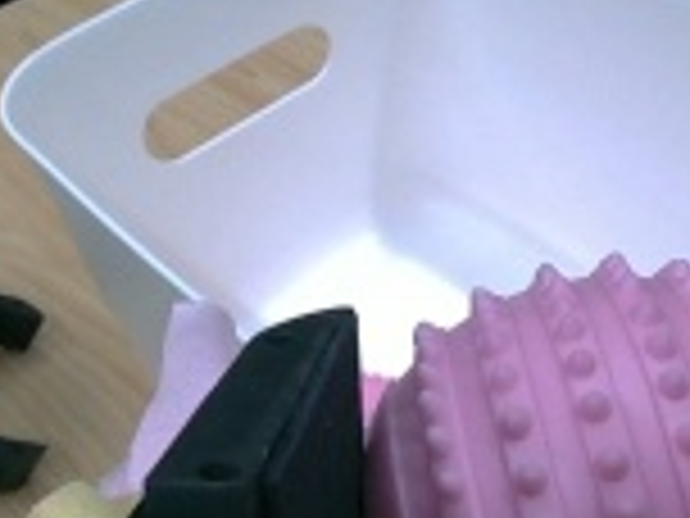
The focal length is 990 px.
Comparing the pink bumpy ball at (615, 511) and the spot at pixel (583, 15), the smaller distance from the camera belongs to the pink bumpy ball at (615, 511).
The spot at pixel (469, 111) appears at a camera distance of 0.422 m.
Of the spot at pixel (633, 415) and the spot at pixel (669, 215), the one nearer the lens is the spot at pixel (633, 415).
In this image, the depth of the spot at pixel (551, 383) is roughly 0.094 m.
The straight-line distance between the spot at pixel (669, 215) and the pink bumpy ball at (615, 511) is 0.297 m.
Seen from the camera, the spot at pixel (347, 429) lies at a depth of 0.098 m.
